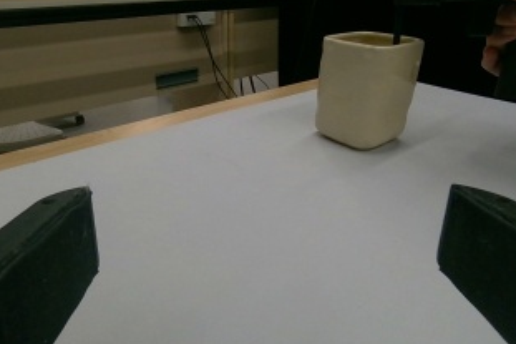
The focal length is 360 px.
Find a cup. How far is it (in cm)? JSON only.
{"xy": [369, 67], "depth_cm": 33.9}
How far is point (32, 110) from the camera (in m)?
1.308
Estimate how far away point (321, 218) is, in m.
0.280
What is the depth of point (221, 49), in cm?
161.6
